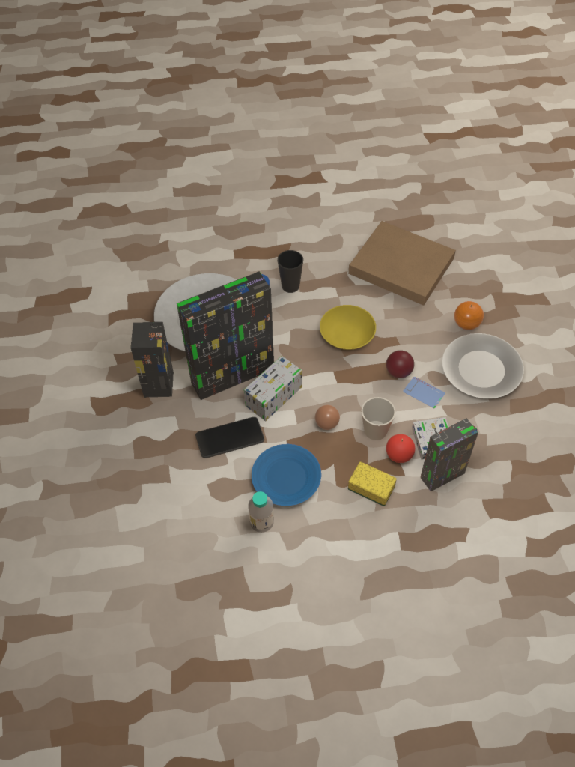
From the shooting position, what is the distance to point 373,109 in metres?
2.582

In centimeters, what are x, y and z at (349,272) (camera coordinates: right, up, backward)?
(16.1, 29.0, -218.8)

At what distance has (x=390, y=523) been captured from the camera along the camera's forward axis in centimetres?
178.6

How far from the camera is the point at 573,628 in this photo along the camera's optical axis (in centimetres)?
165.3

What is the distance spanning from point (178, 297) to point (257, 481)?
0.573 meters

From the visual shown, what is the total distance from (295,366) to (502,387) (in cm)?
49.0

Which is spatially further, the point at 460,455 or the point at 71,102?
the point at 71,102

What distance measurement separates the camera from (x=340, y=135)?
2.513m

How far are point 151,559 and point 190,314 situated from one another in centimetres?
51.5

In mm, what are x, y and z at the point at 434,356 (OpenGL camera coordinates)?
(357, 66, -2039)

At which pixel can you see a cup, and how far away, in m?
[290, 270], 2.075 m

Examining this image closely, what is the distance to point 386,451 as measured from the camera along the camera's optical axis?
1.853 meters

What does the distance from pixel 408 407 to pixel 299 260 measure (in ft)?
1.553

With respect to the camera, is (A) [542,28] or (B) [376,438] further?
(A) [542,28]

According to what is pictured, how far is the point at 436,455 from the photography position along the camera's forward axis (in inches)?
67.49

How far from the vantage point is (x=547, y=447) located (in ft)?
6.196

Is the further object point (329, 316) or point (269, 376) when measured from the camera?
point (329, 316)

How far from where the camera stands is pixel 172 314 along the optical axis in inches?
83.26
